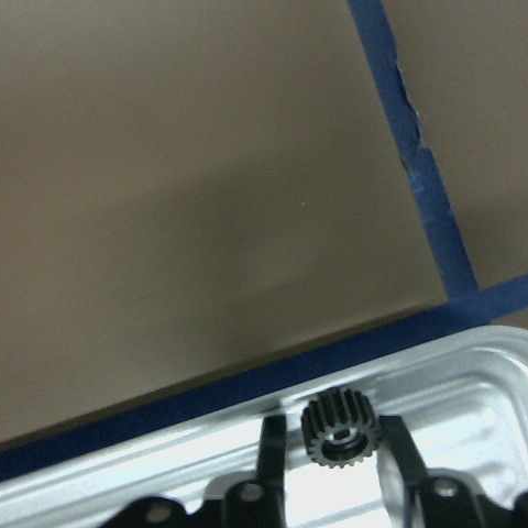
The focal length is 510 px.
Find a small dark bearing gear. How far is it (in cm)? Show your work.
Pixel: (339, 420)
Opposite edges: (330, 388), (349, 463)
Apparent size = sqrt((349 - 330)^2 + (463 - 388)^2) = 77 px
Real size ≈ 2.2 cm
Depth = focal length * real size / apparent size = 510 * 2.2 / 77 = 14.6 cm
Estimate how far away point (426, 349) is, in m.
0.150
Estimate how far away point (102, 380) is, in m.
0.166
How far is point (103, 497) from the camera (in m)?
0.164
